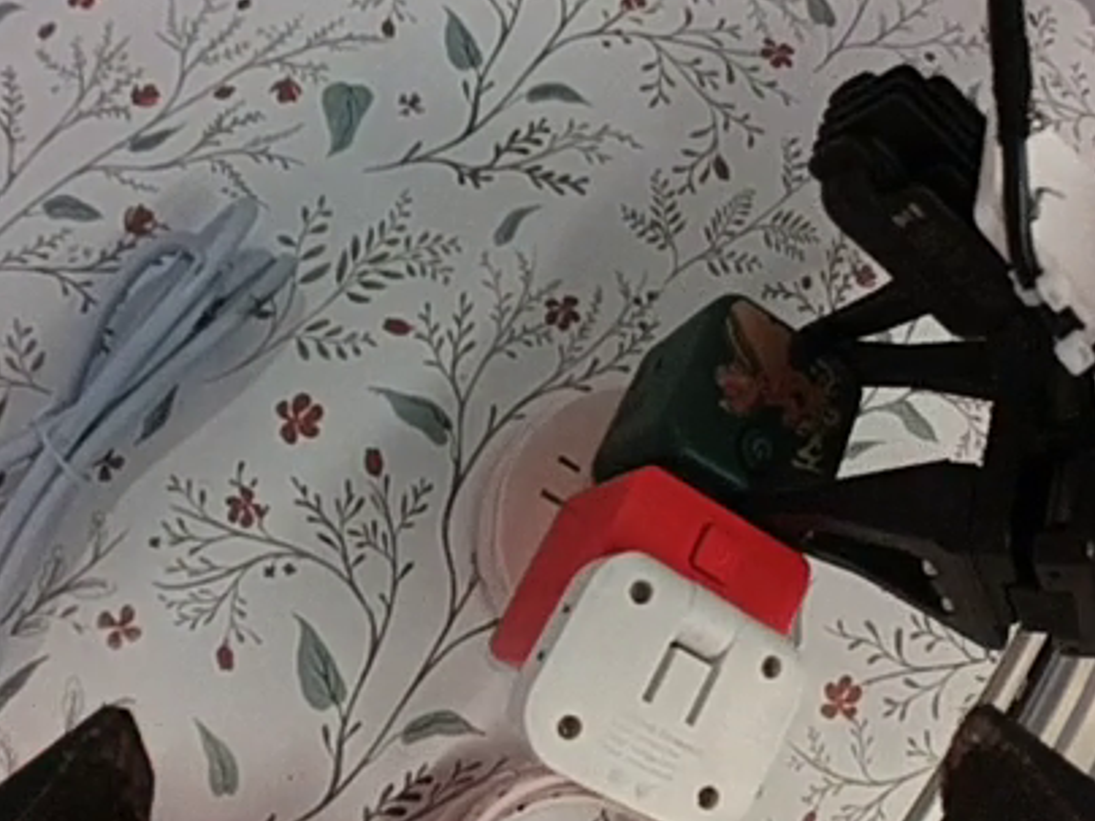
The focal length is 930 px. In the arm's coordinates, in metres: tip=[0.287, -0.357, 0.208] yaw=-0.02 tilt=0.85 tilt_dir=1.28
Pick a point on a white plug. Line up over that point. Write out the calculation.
White plug: pixel (657, 695)
Spot straight below the gripper: (358, 688)
Offset right in the picture ≈ 0.058 m
Offset up in the picture ≈ 0.003 m
Picture right, in the arm's axes = (cos(yaw), sin(yaw)) = (cos(-0.02), sin(-0.02)) = (1.000, -0.020)
Picture up, in the arm's axes = (-sin(yaw), cos(yaw)) = (0.020, 1.000)
Move = offset right × picture right + offset up × picture up = 0.058 × (1.000, -0.020) + 0.003 × (0.020, 1.000) = (0.058, 0.002) m
New position = tip + move = (0.287, -0.357) + (0.058, 0.002) = (0.345, -0.355) m
Length of the move = √(0.058² + 0.002²) = 0.058 m
Already lined up (within 0.02 m)? 0.058 ≥ 0.02, so no
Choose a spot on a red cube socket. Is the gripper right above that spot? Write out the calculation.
Red cube socket: pixel (646, 510)
Spot straight below the gripper: (358, 688)
Offset right in the picture ≈ 0.062 m
Offset up in the picture ≈ 0.050 m
Picture right, in the arm's axes = (cos(yaw), sin(yaw)) = (cos(-0.02), sin(-0.02)) = (1.000, -0.020)
Picture up, in the arm's axes = (-sin(yaw), cos(yaw)) = (0.020, 1.000)
Move = offset right × picture right + offset up × picture up = 0.062 × (1.000, -0.020) + 0.050 × (0.020, 1.000) = (0.063, 0.049) m
New position = tip + move = (0.287, -0.357) + (0.063, 0.049) = (0.350, -0.308) m
Length of the move = √(0.063² + 0.049²) = 0.080 m
Lined up (within 0.02 m)? 0.080 ≥ 0.02, so no
